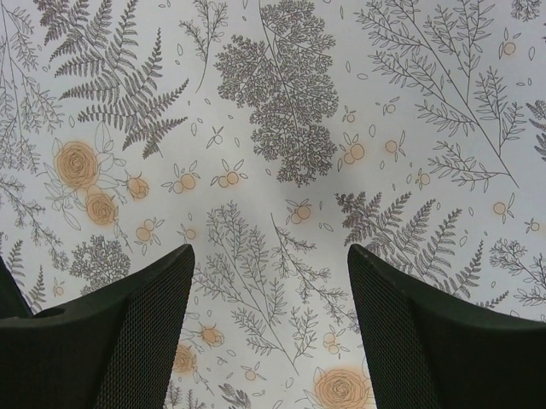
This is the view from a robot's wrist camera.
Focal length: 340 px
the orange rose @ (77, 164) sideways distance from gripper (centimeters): left by 16.3
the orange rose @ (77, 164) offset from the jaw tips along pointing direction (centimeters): 12.5
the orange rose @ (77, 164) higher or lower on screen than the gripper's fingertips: higher
